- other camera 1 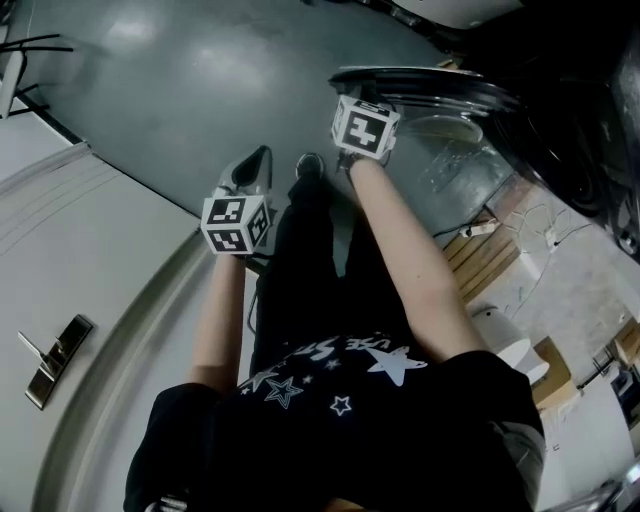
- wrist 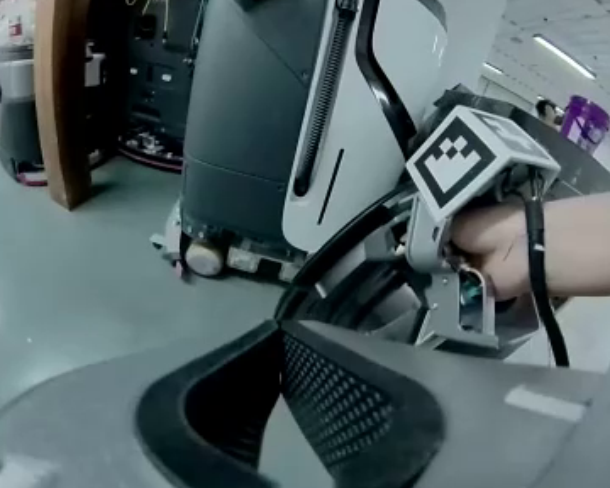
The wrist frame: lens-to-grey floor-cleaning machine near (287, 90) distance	21 inches
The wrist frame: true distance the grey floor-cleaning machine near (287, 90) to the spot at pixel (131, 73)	45 inches
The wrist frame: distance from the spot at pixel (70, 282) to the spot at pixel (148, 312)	12 inches
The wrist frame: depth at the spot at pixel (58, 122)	25 inches
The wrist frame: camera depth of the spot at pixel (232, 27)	17 inches
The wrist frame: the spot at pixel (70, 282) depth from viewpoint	27 inches
